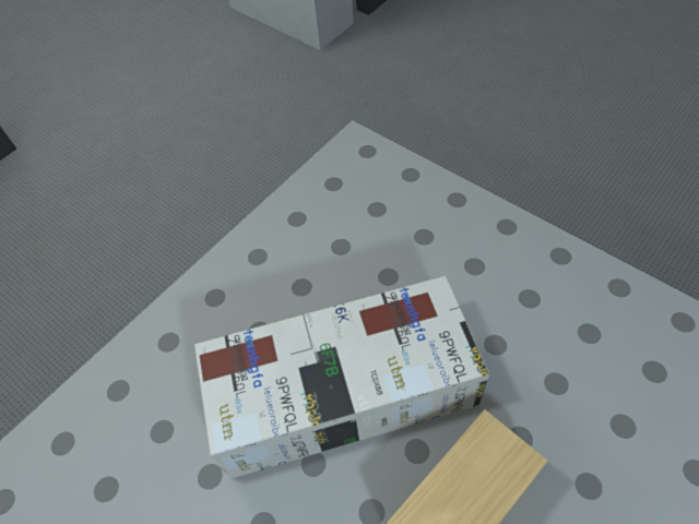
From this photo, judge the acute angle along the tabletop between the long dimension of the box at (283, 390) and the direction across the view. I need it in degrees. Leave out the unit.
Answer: 16
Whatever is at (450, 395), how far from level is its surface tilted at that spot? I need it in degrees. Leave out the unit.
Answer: 90
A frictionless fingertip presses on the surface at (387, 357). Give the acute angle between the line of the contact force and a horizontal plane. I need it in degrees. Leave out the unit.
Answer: 90
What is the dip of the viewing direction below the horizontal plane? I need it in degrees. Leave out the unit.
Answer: 56
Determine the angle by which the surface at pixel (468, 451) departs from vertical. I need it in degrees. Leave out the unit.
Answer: 90
